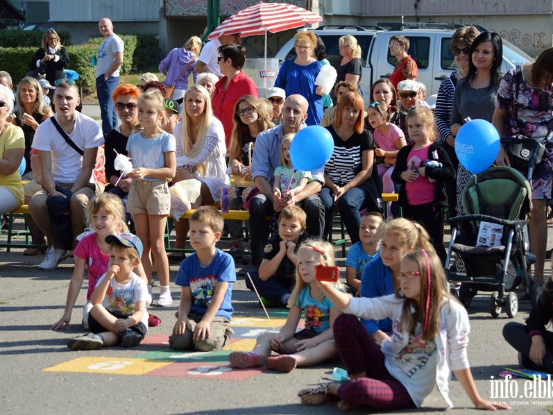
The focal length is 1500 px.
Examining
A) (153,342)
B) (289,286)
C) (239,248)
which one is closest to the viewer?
(153,342)

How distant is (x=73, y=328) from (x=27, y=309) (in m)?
1.26

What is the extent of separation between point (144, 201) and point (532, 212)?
356cm

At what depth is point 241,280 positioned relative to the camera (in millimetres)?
14932

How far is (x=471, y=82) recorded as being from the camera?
14364 mm

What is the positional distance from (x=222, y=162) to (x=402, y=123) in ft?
11.2

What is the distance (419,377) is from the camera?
820cm

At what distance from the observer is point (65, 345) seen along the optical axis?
10.9 meters

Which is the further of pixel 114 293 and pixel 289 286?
pixel 289 286

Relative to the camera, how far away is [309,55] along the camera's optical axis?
65.4ft

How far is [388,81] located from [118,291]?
28.8ft

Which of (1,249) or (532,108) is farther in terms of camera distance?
(1,249)

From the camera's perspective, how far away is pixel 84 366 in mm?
9965

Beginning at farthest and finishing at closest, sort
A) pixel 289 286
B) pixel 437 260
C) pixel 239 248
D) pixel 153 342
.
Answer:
pixel 239 248 > pixel 289 286 > pixel 153 342 > pixel 437 260

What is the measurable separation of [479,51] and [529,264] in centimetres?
230

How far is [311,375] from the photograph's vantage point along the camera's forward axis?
956 cm

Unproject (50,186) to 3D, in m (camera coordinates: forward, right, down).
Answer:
(15.78, -2.38, -0.22)

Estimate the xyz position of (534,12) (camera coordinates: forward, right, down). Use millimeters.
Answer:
(47705, 8237, -6211)

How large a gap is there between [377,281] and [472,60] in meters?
4.75

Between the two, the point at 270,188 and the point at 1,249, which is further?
the point at 1,249

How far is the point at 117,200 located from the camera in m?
12.0

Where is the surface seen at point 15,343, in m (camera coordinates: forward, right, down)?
(11.12, -1.94, 1.01)

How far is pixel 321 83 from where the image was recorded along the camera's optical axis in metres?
19.4
